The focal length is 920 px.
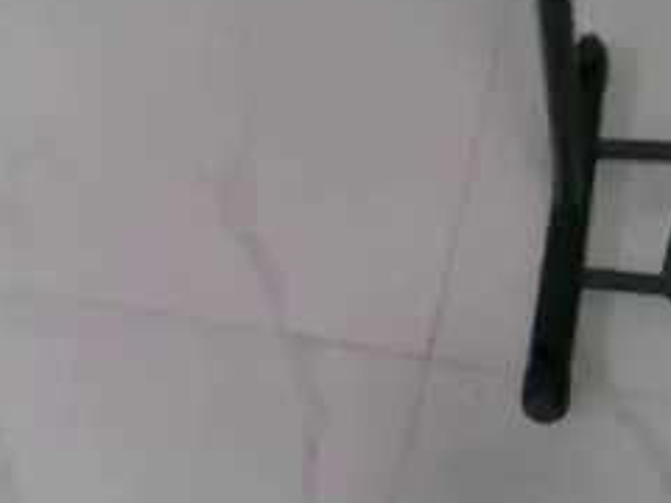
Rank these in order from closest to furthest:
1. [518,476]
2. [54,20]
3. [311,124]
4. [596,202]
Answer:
[518,476] → [596,202] → [311,124] → [54,20]

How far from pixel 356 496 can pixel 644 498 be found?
24.1cm

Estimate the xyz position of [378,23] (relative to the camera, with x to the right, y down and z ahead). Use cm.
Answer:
(5.0, -26.7, 107.3)

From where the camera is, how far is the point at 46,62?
1166 millimetres

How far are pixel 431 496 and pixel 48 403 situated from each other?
408 millimetres

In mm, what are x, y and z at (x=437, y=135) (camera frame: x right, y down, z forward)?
(107, -124, 983)

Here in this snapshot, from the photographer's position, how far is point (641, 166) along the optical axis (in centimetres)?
91.3

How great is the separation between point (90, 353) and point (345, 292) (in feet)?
0.917

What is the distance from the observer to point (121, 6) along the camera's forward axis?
46.50 inches

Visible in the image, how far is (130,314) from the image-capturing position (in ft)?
3.155

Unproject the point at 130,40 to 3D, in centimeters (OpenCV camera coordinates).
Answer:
(-26.5, -27.2, 115.2)

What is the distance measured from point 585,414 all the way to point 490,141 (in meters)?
0.304

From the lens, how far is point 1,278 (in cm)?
101.2

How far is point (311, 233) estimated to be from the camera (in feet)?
3.149

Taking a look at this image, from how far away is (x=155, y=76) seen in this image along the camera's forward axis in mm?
1111

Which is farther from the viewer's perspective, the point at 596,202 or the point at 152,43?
the point at 152,43

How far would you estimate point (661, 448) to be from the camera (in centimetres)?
78.8

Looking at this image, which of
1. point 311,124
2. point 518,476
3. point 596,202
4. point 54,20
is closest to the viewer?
point 518,476

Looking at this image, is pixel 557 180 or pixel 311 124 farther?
pixel 311 124

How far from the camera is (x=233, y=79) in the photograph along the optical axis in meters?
1.081

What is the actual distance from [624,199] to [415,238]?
0.203 metres

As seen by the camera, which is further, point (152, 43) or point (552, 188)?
point (152, 43)

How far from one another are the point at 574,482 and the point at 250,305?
351 millimetres
